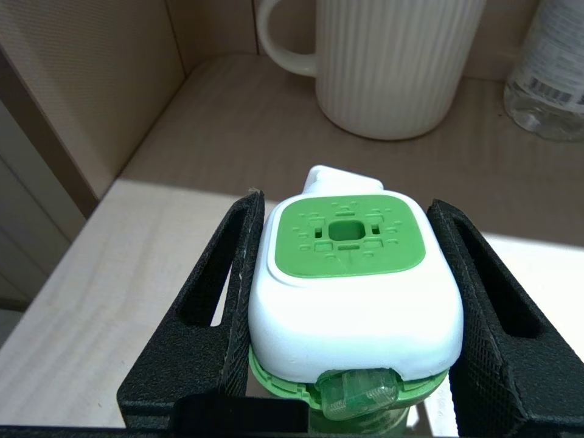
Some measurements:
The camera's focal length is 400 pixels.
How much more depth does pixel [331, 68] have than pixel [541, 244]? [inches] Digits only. 1.4
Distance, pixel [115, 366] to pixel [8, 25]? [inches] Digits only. 5.5
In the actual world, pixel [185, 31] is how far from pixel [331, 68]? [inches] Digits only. 4.8
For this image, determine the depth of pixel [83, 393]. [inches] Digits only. 6.3
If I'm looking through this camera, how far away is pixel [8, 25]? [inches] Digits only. 6.2
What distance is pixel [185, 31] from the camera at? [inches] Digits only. 11.3
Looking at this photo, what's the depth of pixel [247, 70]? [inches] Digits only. 11.6
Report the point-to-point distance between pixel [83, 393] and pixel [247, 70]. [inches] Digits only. 9.0
